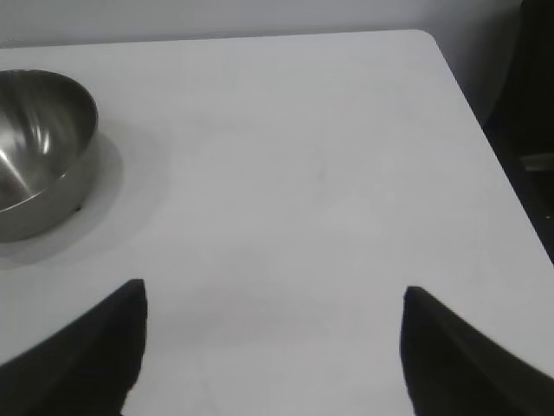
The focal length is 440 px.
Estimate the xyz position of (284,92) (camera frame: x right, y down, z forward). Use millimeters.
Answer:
(6, -149, 623)

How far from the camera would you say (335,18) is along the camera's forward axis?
0.727m

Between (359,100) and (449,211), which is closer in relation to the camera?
(449,211)

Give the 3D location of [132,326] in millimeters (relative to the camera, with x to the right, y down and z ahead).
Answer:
(-36, 31, 108)

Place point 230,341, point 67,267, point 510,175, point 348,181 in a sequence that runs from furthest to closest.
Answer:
1. point 510,175
2. point 348,181
3. point 67,267
4. point 230,341

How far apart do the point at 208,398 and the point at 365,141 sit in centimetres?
34.4

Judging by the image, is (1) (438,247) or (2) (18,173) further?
(2) (18,173)

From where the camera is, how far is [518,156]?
0.622m

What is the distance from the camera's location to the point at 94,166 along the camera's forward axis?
1.563 feet

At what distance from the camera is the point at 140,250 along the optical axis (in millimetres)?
455

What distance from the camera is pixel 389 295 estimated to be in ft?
1.368

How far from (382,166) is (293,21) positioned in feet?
1.108

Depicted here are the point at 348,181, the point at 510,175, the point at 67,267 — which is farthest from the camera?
the point at 510,175

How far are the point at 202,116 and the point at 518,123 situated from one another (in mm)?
450

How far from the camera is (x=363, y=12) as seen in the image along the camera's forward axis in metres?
0.721

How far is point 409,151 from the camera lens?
0.542m

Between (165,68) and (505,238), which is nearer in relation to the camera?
(505,238)

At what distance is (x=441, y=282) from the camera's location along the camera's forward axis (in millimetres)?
425

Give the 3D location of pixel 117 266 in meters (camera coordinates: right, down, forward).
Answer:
(-0.161, 0.068, 0.443)

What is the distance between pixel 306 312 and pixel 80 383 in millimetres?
337

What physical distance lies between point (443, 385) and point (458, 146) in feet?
1.626

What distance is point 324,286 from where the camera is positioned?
42.4 cm

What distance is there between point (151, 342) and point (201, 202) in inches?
6.40
